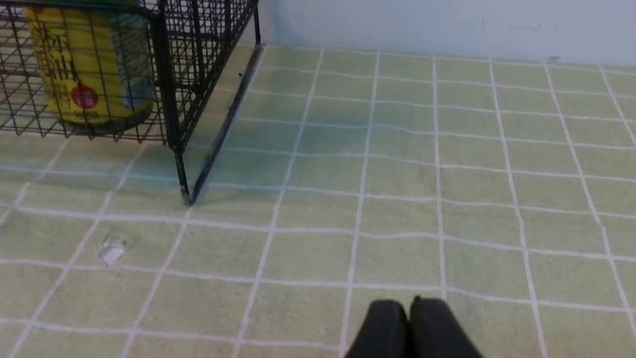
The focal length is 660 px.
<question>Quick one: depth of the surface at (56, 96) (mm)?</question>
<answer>385 millimetres</answer>
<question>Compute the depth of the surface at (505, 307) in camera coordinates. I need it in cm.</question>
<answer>33.9 centimetres</answer>
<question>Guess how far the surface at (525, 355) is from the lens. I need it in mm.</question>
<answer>313 millimetres</answer>
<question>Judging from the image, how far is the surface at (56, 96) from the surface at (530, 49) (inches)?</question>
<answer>15.6 inches</answer>
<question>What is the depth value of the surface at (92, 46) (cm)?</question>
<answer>36.3 centimetres</answer>
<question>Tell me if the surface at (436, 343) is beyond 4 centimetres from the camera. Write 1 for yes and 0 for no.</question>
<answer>1</answer>
